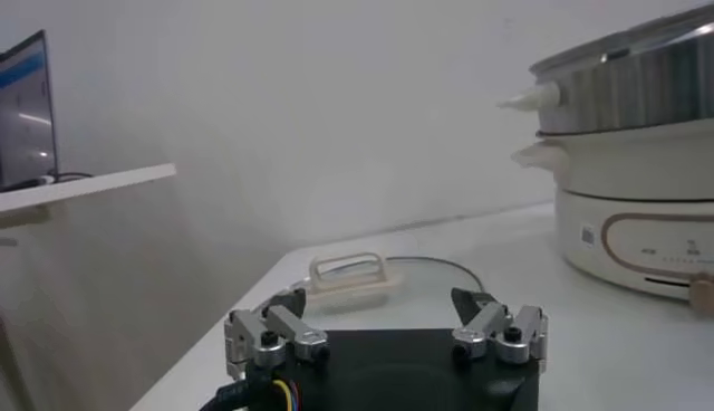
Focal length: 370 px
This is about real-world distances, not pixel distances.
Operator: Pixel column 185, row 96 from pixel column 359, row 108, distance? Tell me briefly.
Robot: approx 35.6 cm
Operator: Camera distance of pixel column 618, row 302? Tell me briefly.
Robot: 31.8 cm or so.
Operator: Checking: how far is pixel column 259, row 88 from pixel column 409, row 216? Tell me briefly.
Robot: ~38.3 cm
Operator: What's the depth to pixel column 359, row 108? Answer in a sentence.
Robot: The camera is 68.9 cm from pixel column 359, row 108.
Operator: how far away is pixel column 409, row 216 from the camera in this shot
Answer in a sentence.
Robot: Pixel column 409, row 216 sits about 71.8 cm away.
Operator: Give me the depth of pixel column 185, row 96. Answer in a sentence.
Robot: Pixel column 185, row 96 sits about 73.5 cm away.
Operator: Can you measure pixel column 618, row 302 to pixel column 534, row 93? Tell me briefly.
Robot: Just about 20.3 cm.
